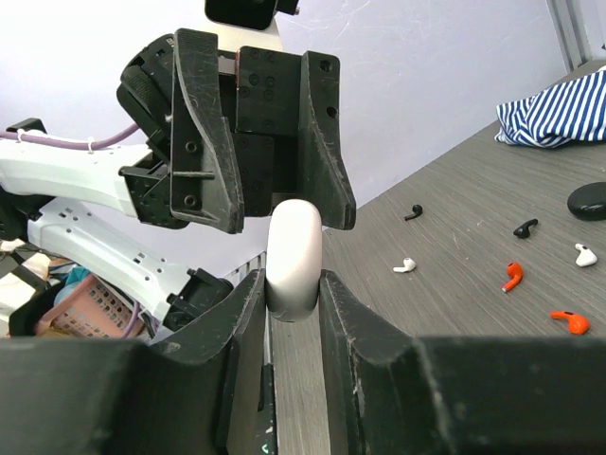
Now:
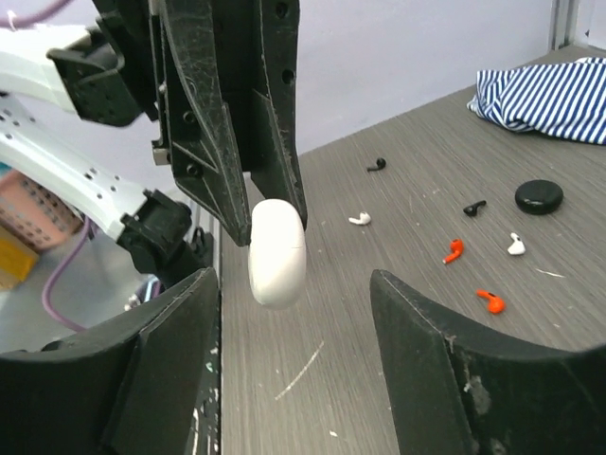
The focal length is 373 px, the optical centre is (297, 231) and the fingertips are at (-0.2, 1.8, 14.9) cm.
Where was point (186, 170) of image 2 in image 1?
[184, 201]
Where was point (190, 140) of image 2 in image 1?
[192, 167]
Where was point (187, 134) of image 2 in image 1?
[189, 162]
